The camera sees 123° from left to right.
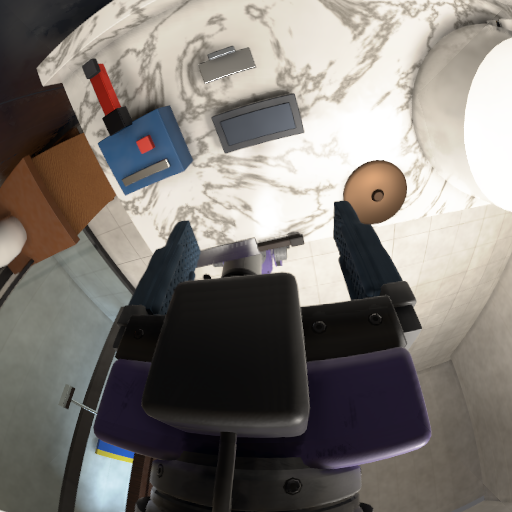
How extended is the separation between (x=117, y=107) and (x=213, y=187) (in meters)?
0.243

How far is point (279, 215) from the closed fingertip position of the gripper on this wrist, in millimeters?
349

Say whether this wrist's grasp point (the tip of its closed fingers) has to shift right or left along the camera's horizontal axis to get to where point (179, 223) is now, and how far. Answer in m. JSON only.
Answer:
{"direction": "left", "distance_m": 0.055}

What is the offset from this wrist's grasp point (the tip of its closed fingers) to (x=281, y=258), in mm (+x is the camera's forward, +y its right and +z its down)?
(989, 119, 31)

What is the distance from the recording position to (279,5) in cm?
23.0

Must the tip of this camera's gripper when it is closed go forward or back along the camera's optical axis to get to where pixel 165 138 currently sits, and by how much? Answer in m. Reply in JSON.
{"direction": "forward", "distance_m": 0.181}

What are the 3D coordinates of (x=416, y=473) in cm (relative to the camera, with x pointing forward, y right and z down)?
(188.3, 238.8, 323.6)

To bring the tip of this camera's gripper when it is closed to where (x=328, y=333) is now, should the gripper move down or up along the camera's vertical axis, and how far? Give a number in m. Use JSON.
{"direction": "down", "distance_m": 0.041}

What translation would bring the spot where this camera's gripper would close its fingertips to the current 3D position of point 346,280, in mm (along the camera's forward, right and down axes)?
(-35, 44, 32)

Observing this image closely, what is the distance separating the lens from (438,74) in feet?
0.765

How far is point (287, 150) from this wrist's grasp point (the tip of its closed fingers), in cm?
30.8

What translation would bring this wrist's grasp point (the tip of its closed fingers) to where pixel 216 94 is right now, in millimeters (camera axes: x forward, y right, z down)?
(184, -72, -258)

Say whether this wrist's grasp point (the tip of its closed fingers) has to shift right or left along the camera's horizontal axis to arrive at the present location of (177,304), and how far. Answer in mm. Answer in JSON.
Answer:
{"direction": "left", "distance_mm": 23}

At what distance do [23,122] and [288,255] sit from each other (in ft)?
5.239

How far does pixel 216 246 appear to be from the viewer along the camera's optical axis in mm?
553

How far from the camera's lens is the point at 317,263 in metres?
1.615

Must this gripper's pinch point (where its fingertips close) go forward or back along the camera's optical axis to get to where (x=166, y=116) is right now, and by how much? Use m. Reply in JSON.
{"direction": "forward", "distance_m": 0.176}

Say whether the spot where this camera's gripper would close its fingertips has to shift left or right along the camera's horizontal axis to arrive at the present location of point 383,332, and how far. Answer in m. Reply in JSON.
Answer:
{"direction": "right", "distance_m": 0.033}

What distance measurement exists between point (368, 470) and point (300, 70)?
432.8cm

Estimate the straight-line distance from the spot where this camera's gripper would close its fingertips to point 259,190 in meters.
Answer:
0.324
